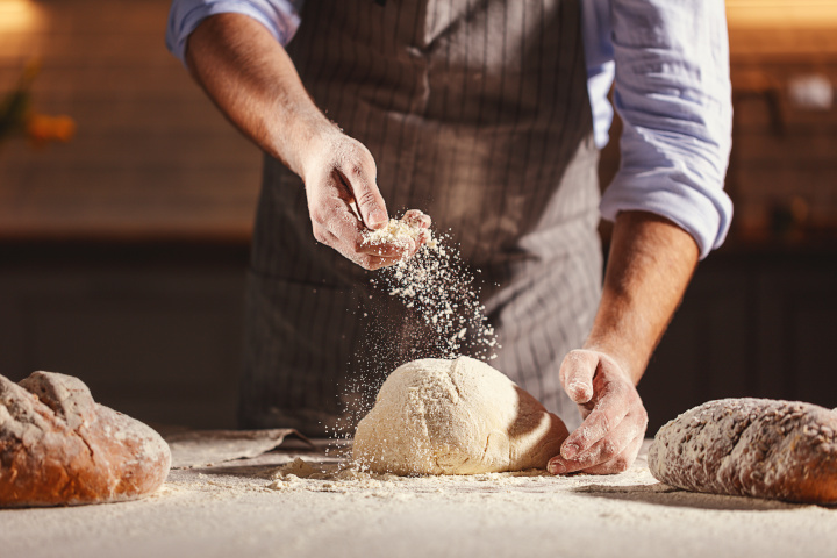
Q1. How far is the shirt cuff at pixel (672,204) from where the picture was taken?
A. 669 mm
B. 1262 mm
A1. B

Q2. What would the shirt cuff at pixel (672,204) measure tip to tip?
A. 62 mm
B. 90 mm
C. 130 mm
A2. C

